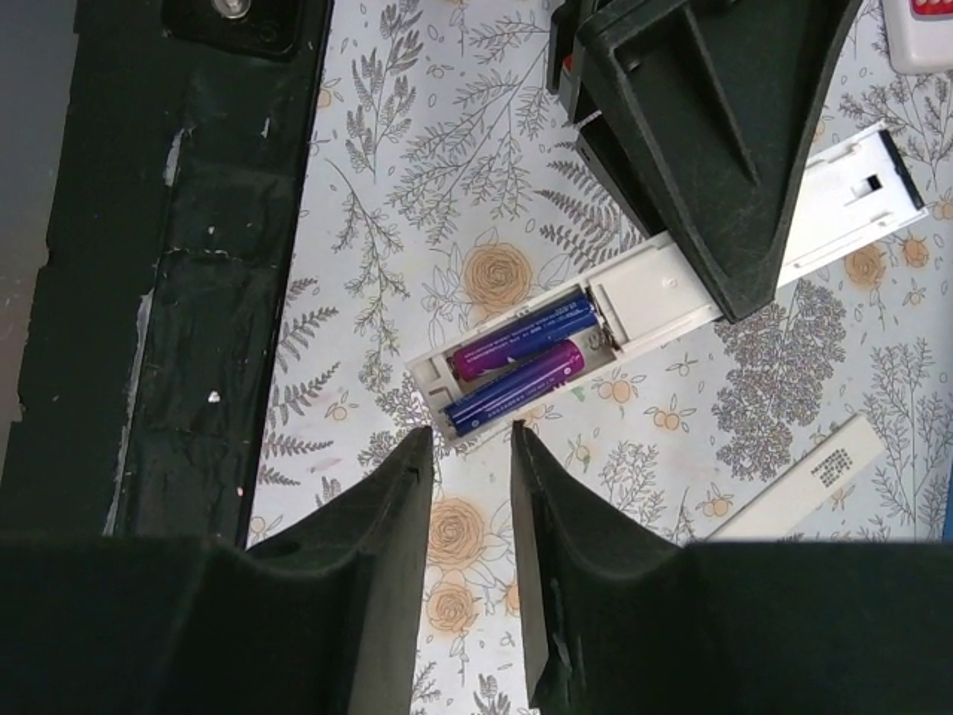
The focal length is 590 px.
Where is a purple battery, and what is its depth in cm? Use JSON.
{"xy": [538, 331], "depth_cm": 16.7}
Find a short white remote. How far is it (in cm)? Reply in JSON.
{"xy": [918, 55], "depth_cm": 36.3}
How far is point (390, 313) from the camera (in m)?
0.325
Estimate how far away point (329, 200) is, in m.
0.321
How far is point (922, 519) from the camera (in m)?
0.372
